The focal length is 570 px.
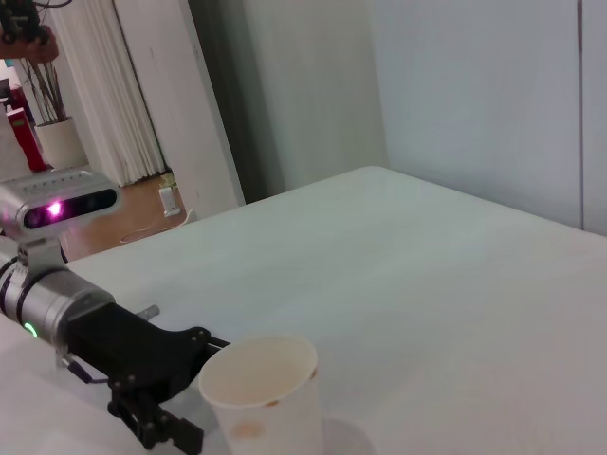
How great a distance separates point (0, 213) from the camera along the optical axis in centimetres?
45.4

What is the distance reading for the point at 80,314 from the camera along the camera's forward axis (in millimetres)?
467

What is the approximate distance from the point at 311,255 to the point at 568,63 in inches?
14.36

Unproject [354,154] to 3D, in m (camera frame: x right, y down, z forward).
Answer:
(0.095, -0.160, 1.222)

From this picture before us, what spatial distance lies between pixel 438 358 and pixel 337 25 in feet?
2.729

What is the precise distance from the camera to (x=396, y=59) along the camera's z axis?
0.925 metres

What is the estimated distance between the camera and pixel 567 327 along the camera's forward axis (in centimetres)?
49.7

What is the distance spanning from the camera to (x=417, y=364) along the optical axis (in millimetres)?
489

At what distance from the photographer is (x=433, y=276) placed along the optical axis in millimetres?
620

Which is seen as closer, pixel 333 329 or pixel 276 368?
pixel 276 368

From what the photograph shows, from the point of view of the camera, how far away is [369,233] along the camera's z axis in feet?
2.483

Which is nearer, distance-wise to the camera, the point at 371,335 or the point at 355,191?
the point at 371,335

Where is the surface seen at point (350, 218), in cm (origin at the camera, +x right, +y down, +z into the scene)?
(5.8, -1.5, 81.9)

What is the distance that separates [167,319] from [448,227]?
0.361 m

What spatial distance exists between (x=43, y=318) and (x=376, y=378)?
0.904 feet

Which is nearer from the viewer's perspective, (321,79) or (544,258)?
(544,258)

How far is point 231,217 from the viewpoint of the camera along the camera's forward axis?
92.0 centimetres
